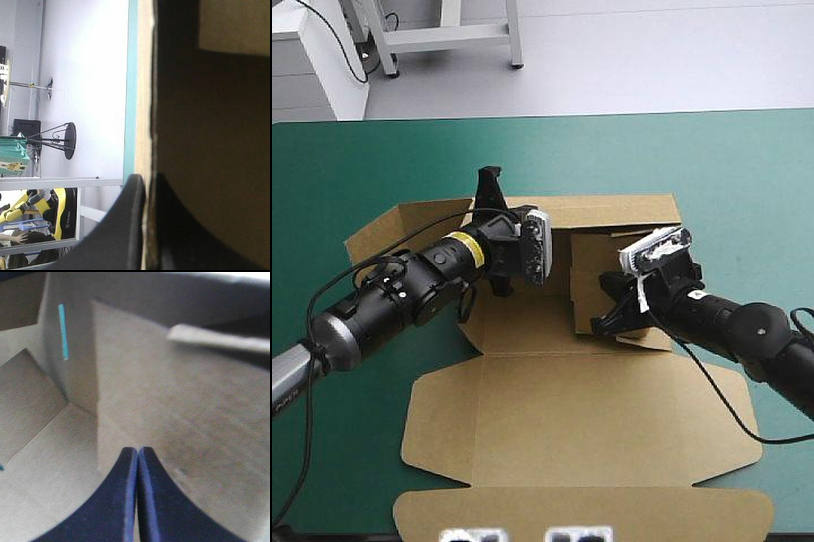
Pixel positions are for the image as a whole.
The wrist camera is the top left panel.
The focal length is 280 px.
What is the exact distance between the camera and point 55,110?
3.55 meters

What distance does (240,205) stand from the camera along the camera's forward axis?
0.15 m

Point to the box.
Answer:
(145,84)

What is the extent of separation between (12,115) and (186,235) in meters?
4.04

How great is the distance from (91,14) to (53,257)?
7.451 ft

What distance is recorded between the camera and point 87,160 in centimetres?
258.0

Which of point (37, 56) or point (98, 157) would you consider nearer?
point (98, 157)

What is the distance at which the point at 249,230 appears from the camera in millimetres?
147

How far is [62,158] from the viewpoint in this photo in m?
3.16

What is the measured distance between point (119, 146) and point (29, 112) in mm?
2226

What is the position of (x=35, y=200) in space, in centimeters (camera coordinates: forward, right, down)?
(240.3, -83.1, 55.0)

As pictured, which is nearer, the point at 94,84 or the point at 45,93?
the point at 94,84

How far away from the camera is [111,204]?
2.11 metres

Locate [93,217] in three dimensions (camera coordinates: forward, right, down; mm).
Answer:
(2160, -315, 626)

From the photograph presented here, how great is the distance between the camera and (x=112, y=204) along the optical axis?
2.10 meters

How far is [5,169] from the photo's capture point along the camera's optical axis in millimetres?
2254

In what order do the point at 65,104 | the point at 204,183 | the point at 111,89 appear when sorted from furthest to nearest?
1. the point at 65,104
2. the point at 111,89
3. the point at 204,183

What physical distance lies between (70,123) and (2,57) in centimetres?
147.4
